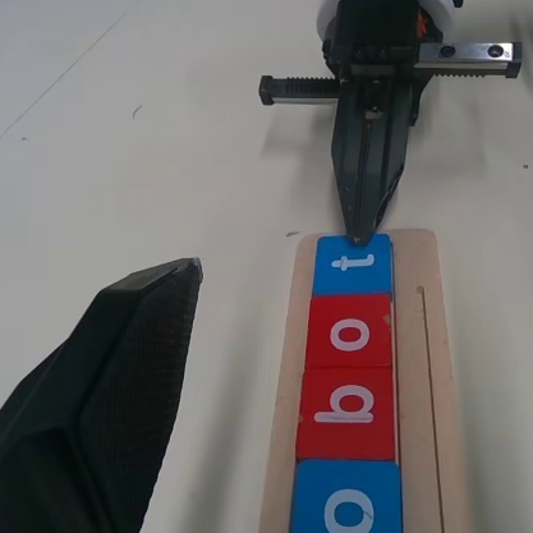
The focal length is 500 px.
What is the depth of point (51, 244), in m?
0.261
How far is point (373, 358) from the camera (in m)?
0.175
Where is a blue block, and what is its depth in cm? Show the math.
Position in the image: (354, 495)
Edge pixels: (294, 496), (400, 496)
Size in the image = 400 - 294 = 106 px
Physical size ≈ 3.1 cm
Depth = focal length × physical size / size in the image = 500 × 3.1 / 106 = 14.6 cm
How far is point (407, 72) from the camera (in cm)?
23.0
